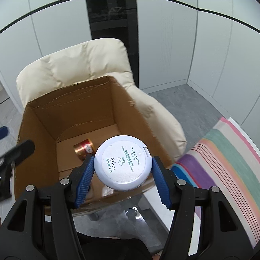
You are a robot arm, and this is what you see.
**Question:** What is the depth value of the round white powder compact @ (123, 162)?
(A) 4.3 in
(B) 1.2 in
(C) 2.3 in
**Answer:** A

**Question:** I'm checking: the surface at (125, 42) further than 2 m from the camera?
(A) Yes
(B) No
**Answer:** B

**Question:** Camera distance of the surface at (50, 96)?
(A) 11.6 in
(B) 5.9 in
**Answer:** A

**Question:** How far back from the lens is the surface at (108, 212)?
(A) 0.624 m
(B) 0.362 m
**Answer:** A

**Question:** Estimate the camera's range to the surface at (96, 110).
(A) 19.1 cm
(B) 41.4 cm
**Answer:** B

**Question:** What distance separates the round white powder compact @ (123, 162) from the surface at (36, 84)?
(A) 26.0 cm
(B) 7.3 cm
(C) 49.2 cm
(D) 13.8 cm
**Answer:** C

